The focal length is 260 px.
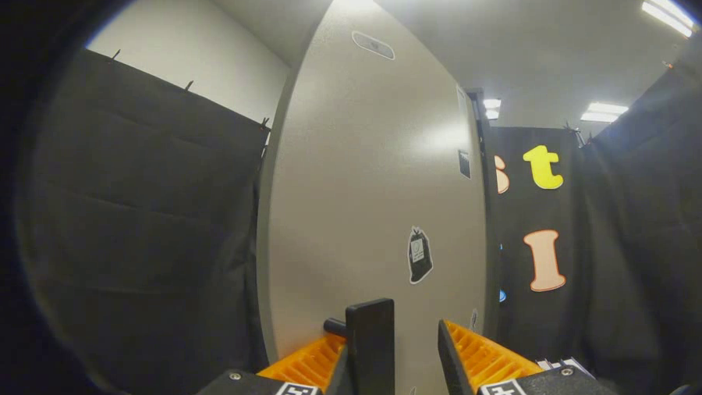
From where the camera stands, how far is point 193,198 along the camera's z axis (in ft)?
3.145

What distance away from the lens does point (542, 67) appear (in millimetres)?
1492

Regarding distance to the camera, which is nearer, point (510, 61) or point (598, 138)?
point (598, 138)

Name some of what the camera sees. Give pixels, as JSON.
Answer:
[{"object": "small dark sticker", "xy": [420, 254]}, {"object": "grey cabinet door", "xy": [366, 198]}, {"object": "dark bar handle", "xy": [372, 371]}]

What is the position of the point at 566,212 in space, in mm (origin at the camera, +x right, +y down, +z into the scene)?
(950, 60, 843)

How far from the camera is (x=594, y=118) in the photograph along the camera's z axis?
5.969ft

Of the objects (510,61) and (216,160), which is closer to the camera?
(216,160)

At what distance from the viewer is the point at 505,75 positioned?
1764 mm

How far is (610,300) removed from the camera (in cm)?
53.9

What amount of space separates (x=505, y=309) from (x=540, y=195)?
616 mm

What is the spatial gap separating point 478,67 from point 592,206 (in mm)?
1703

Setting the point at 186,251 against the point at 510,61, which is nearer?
the point at 186,251

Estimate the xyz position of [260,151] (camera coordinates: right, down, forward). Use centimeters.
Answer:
(-49.9, -29.1, 132.4)

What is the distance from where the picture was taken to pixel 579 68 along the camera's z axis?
50.14 inches

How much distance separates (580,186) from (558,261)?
0.427m

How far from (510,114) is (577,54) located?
1.228m

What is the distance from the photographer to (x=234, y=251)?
1.108 m

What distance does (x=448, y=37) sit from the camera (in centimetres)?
150.6
